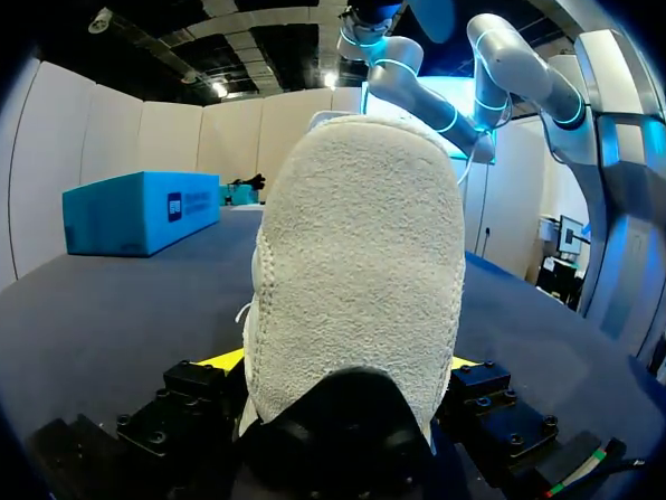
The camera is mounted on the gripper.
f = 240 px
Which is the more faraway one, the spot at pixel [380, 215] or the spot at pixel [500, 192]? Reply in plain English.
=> Comparing how far the spot at pixel [380, 215] and the spot at pixel [500, 192] are from the camera, the farther is the spot at pixel [500, 192].
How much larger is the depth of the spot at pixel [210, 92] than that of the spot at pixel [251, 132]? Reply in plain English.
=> With the spot at pixel [251, 132] set to zero depth, the spot at pixel [210, 92] sits at 1.57 meters.
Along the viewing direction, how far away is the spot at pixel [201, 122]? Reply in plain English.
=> The spot at pixel [201, 122] has a depth from the camera of 2.24 meters.
